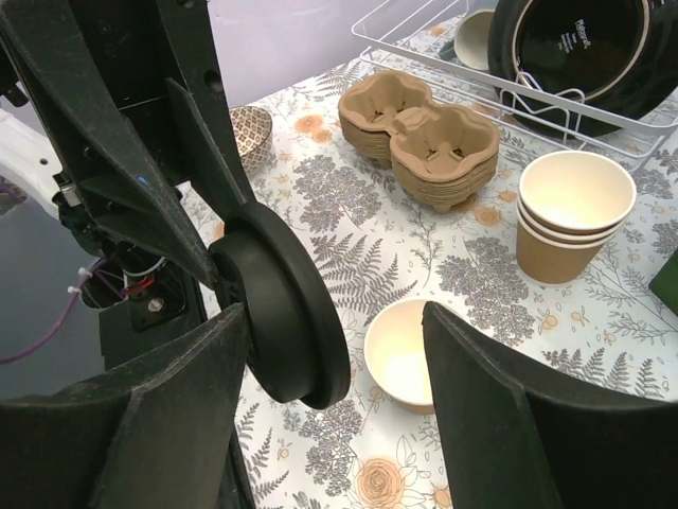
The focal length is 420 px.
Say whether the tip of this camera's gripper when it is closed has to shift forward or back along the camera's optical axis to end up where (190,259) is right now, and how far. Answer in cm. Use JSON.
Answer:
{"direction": "forward", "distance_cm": 2.5}

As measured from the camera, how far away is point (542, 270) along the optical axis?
39.8cm

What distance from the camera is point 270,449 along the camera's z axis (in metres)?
0.39

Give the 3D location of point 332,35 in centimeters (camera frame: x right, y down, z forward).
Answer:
(-1.3, -39.0, 72.2)

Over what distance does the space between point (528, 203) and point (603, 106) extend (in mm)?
208

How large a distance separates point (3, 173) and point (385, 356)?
41.6 centimetres

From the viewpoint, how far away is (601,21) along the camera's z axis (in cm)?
42.6

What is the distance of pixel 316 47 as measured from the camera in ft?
2.38

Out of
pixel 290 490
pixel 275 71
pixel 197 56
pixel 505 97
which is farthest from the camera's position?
pixel 275 71

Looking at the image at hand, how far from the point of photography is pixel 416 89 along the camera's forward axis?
0.51 m

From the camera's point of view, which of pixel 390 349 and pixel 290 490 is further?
pixel 390 349

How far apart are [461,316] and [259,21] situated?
22.03 inches

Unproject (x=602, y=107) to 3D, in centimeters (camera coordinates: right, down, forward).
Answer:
(29.0, -16.7, 45.4)

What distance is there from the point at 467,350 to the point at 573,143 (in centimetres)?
52.0

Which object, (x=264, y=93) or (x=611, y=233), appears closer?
(x=611, y=233)

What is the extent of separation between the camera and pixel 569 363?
380mm

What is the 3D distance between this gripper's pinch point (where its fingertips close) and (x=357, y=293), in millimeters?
317

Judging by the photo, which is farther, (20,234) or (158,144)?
(20,234)

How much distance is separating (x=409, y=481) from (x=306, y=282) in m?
0.29

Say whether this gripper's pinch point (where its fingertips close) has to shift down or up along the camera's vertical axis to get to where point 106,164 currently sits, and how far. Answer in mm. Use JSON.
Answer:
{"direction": "up", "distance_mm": 62}

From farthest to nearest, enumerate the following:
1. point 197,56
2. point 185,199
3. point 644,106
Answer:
point 185,199
point 644,106
point 197,56

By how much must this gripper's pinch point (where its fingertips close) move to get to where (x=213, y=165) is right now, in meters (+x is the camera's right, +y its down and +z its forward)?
(-0.055, -0.061, 0.036)

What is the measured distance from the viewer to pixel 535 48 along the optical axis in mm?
480

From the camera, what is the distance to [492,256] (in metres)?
0.46

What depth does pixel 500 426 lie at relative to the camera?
79 mm

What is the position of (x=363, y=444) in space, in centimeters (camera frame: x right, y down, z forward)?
(2.2, 16.8, 37.5)

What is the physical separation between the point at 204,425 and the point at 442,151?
461mm
